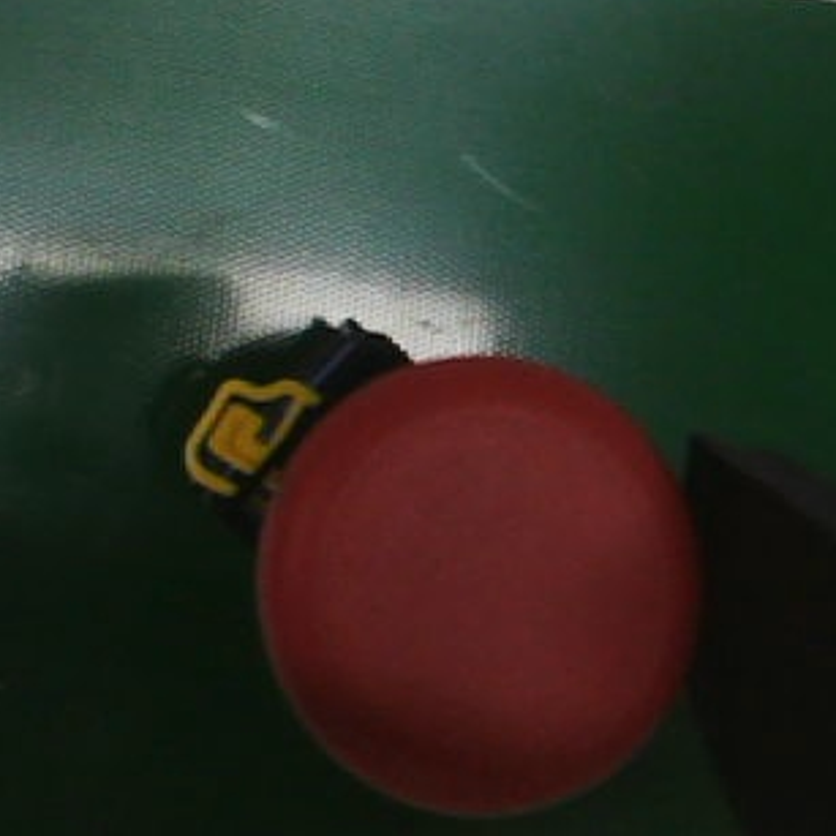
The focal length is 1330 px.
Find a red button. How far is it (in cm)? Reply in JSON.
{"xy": [480, 589], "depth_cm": 10.7}
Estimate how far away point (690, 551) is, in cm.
11.1
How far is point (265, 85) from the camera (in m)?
0.189
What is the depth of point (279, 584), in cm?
11.0
